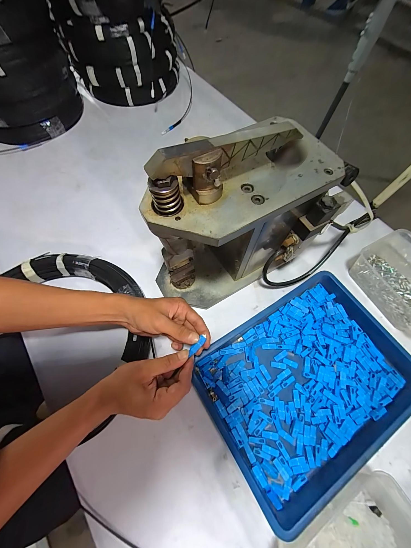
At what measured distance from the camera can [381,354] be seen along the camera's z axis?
0.371 meters

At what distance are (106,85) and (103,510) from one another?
36.52 inches

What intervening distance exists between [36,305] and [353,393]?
491mm

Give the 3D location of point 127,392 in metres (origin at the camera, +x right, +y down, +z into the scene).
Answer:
(-0.094, 0.143, 0.261)

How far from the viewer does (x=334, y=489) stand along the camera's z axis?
27.5 cm

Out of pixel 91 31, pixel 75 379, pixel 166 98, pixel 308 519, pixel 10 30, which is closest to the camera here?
pixel 308 519

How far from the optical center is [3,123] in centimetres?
51.7

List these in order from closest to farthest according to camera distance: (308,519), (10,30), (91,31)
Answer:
1. (308,519)
2. (10,30)
3. (91,31)

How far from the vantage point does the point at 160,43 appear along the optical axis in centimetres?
56.9

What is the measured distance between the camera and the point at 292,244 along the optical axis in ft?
1.117

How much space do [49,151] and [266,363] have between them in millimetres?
732

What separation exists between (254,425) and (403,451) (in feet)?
0.743

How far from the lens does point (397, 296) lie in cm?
40.6

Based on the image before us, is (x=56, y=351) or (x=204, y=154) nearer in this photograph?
(x=204, y=154)

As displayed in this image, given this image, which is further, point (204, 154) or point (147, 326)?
point (147, 326)

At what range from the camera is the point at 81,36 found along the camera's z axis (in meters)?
0.522

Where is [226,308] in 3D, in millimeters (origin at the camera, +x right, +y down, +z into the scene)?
(40, 66, 412)

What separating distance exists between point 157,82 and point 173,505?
3.157 ft

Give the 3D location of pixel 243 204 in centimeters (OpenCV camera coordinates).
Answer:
(4.2, -7.7, 23.4)

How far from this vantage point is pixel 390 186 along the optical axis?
1.465 feet

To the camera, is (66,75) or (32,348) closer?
(32,348)

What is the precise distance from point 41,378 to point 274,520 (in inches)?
15.14

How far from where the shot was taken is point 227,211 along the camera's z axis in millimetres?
229
